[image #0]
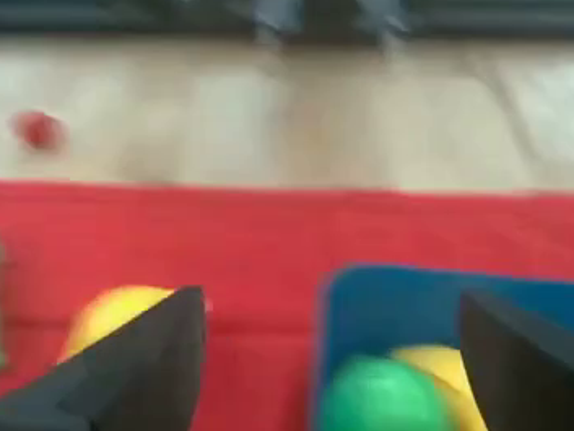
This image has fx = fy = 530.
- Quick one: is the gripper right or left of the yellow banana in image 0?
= left
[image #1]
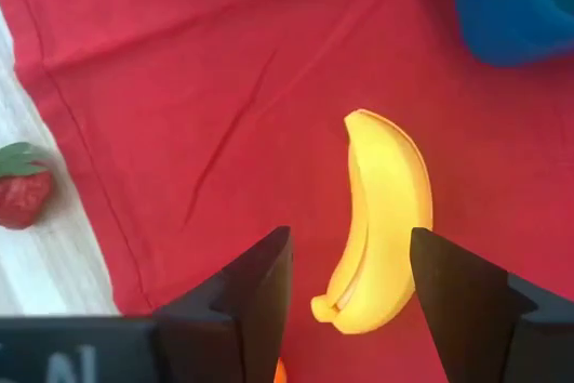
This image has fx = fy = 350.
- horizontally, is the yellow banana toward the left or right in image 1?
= right
